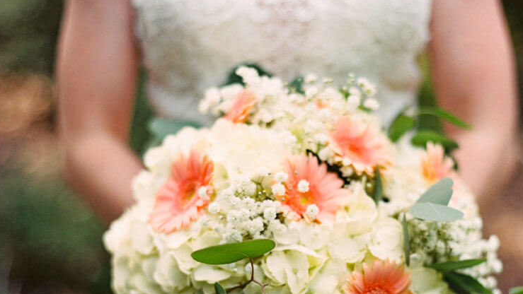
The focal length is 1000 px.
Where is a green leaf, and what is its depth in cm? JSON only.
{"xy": [233, 251], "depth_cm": 79.8}
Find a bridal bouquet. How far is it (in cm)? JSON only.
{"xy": [305, 249], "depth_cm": 81.5}
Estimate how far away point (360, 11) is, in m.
1.095
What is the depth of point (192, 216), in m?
0.842
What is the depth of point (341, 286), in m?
0.836
